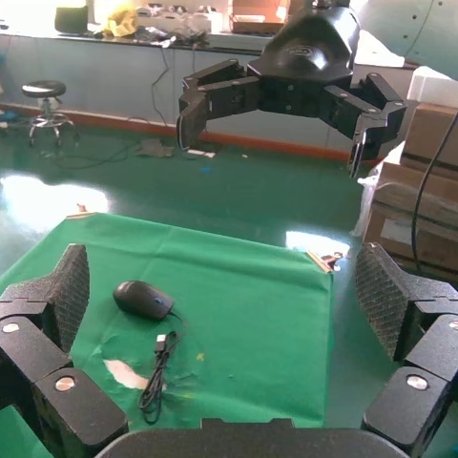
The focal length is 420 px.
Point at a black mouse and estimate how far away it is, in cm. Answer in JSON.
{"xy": [141, 300], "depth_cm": 65.2}
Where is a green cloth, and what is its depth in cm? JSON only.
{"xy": [248, 288], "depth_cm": 72.9}
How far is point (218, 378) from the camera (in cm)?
56.5
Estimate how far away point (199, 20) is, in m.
2.680
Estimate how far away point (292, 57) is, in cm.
32.7
